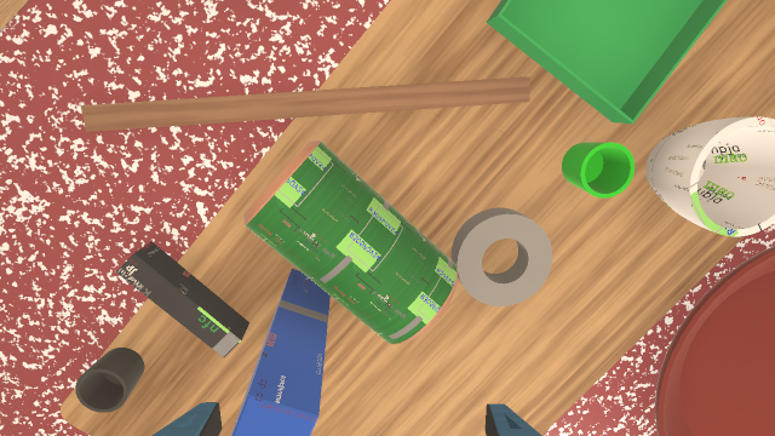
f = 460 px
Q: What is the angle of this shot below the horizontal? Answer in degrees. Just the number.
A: 75
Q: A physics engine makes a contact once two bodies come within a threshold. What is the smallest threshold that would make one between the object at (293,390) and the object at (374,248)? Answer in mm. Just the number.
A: 5
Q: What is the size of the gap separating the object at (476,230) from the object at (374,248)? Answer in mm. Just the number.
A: 6
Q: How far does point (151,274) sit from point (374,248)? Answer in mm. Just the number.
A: 142
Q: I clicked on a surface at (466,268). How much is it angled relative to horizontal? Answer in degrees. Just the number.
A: 0
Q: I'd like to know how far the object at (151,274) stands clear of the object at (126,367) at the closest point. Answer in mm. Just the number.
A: 52
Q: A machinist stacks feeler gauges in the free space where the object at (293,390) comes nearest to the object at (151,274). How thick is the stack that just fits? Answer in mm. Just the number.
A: 15
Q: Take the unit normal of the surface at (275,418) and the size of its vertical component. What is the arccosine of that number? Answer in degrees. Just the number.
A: 0
